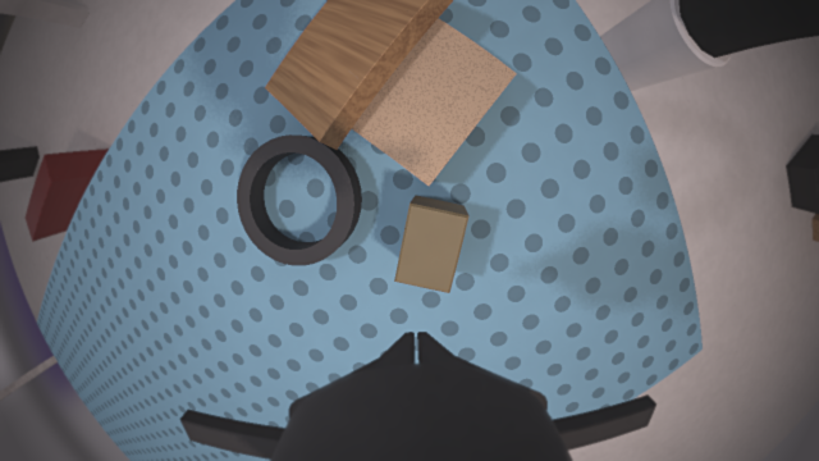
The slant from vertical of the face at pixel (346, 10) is 60°.
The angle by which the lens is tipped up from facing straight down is 14°.
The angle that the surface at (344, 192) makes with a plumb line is 89°.
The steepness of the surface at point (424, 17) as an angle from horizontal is 59°.
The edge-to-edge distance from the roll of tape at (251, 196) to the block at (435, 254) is 1.6 inches.
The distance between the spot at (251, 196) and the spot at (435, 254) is 6.1 inches.
